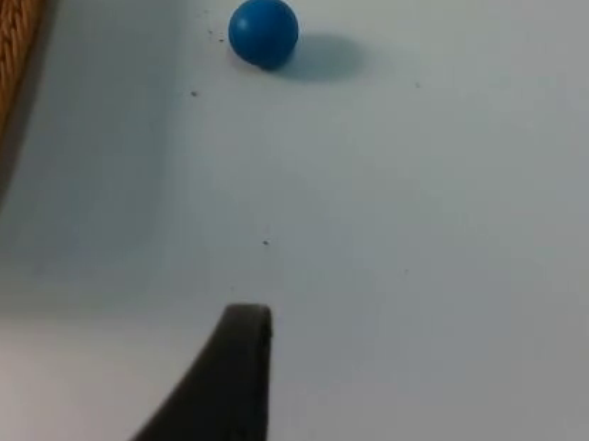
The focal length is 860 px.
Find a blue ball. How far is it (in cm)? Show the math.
Position in the image: (264, 31)
Endpoints: (231, 17), (294, 44)
Apparent size = √((294 - 231)² + (44 - 17)²) = 69 px
Physical size ≈ 4.0 cm
Distance from the camera = focal length · physical size / apparent size = 860 · 4.0 / 69 = 49.9 cm
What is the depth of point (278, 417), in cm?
38.5
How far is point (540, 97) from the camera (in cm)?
49.8
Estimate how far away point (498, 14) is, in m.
0.546
